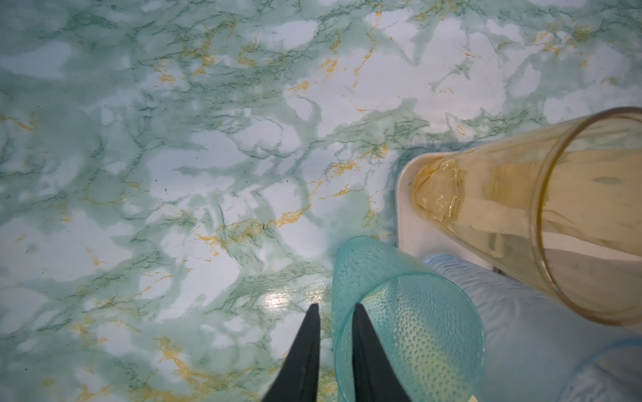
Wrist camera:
> How far back from the lens is the surface at <515, 153>?
A: 110 mm B: 518 mm C: 184 mm D: 309 mm
A
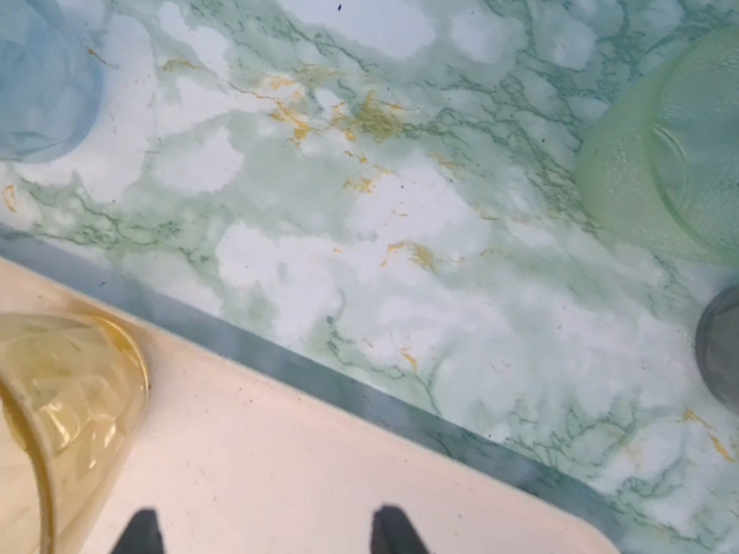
> How far back from the lens is the surface at <703, 325>?
A: 303 mm B: 1123 mm C: 2165 mm D: 583 mm
A
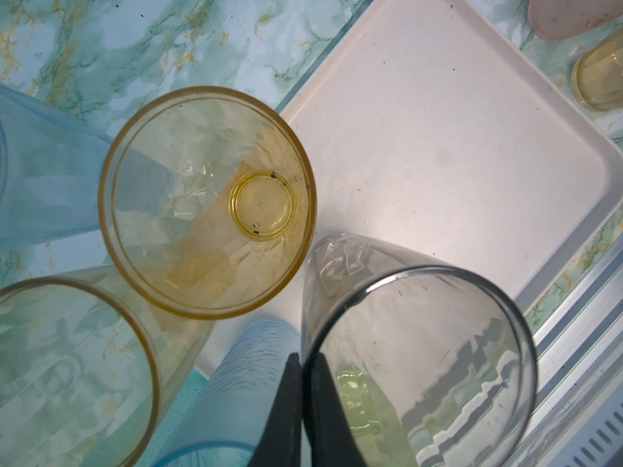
> How far back from the lens is the surface at <34, 216>?
A: 191 mm B: 121 mm C: 302 mm D: 77 mm
B
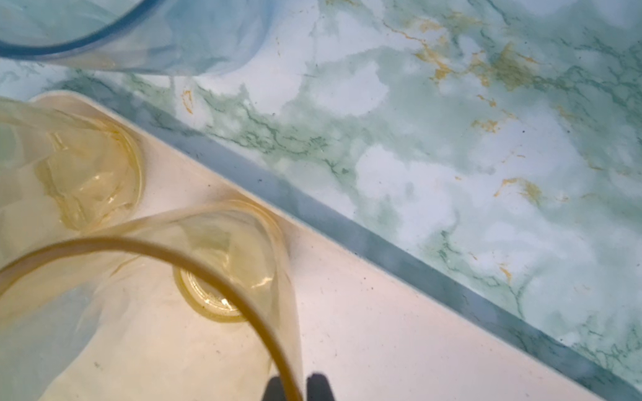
> How far back from the lens is the surface at <114, 91>?
A: 636 mm B: 1078 mm C: 221 mm D: 375 mm
C
